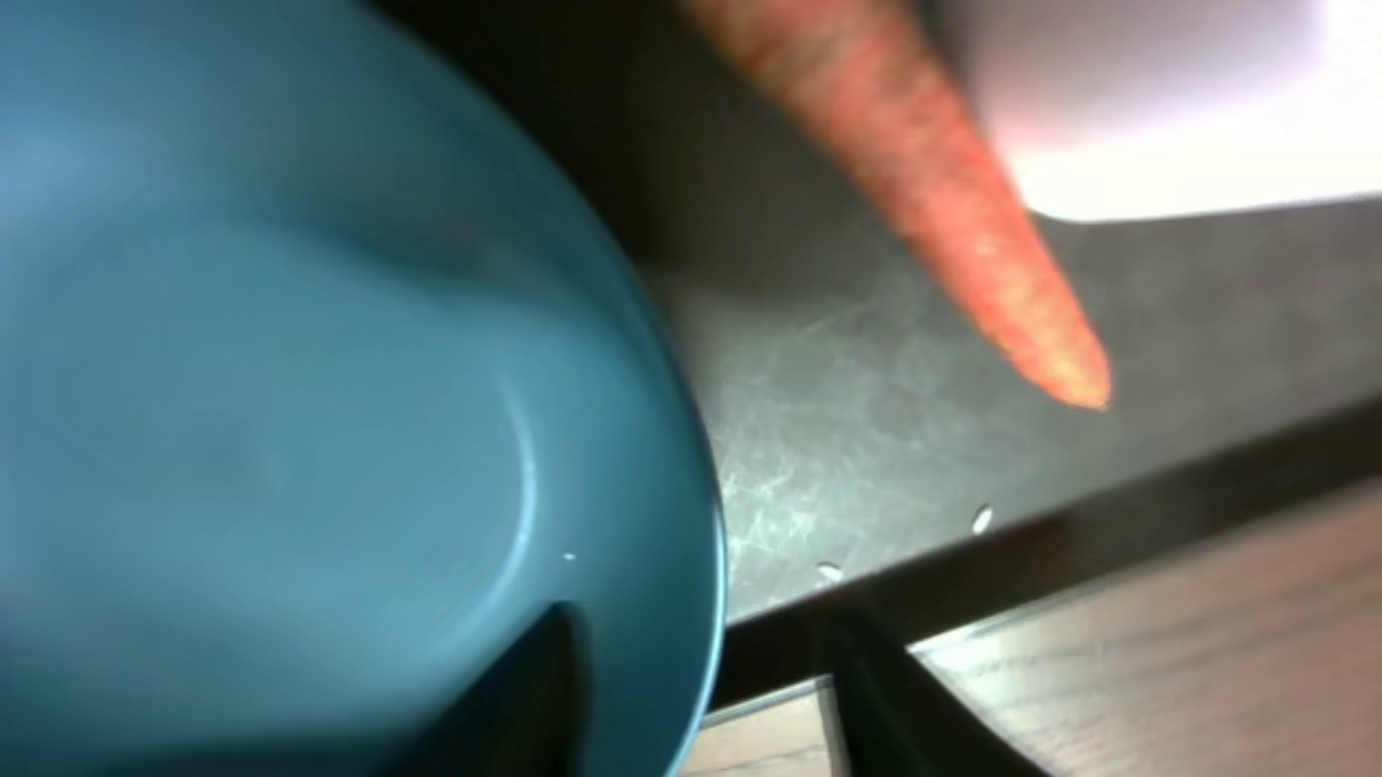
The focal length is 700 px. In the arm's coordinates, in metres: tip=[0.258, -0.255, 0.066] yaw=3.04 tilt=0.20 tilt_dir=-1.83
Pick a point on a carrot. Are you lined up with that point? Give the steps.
Carrot: at (836, 57)
Where the gripper would land: (683, 460)
Offset right in the image: about 0.024 m
Offset up in the image: about 0.081 m
Image right, in the arm's axes = (cos(yaw), sin(yaw)) = (cos(3.04), sin(3.04)) = (-0.995, 0.101)
Image up, in the arm's axes = (-sin(yaw), cos(yaw)) = (-0.101, -0.995)
Move = offset right * image right + offset up * image up = 0.024 * (-0.995, 0.101) + 0.081 * (-0.101, -0.995) = (-0.032, -0.078) m
Goal = tip + move = (0.258, -0.255) + (-0.032, -0.078) = (0.226, -0.333) m
Length of the move = sqrt((-0.032)^2 + (-0.078)^2) = 0.084 m
Lined up (within 0.02 m)? 0.084 >= 0.02, so no
